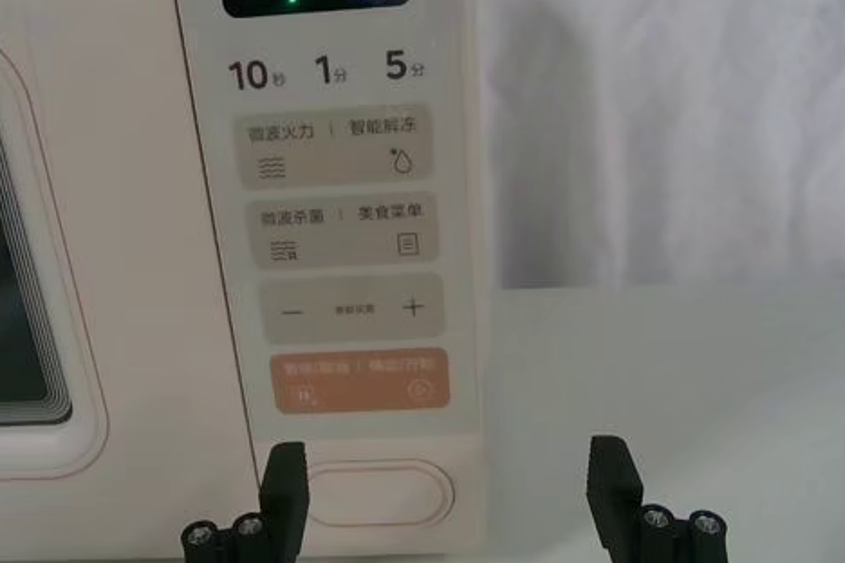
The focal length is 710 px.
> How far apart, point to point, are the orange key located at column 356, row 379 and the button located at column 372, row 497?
48 millimeters
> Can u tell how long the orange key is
58 millimeters
